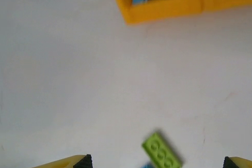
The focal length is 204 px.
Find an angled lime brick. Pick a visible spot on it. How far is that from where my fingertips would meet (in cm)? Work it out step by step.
Where the fingertips would meet: at (157, 165), depth ≈ 9.4 cm
Angled lime brick: at (162, 155), depth ≈ 30.3 cm
Ahead = object depth − fingertip depth = 30.3 − 9.4 = 20.9 cm
Right of the fingertips ≈ 1.1 cm
Down from the fingertips ≈ 6.0 cm
Total distance = √(ahead² + right² + down²) = √(20.9² + 1.1² + 6.0²) = 21.8 cm
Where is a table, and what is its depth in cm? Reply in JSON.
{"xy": [68, 72], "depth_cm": 39.4}
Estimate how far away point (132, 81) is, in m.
0.34
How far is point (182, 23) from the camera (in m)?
0.32
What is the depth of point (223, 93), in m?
0.28
